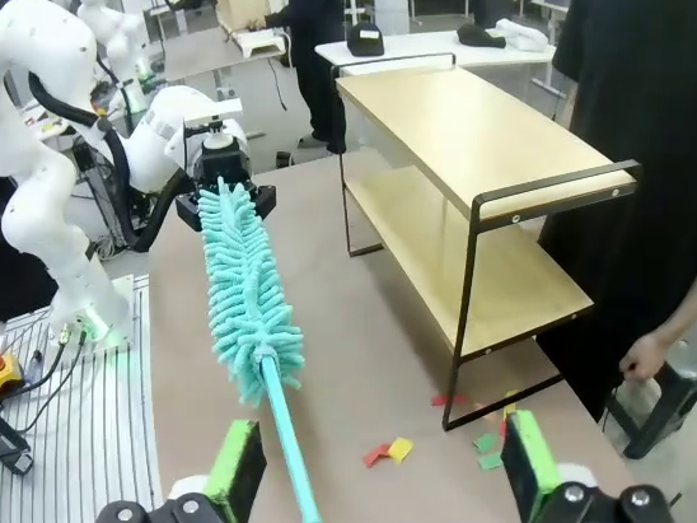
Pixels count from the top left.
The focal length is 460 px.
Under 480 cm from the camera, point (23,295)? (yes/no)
Yes.
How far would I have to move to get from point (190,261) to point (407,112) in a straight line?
The distance is about 58.8 cm.
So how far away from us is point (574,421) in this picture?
Estimated at 55.3 cm.
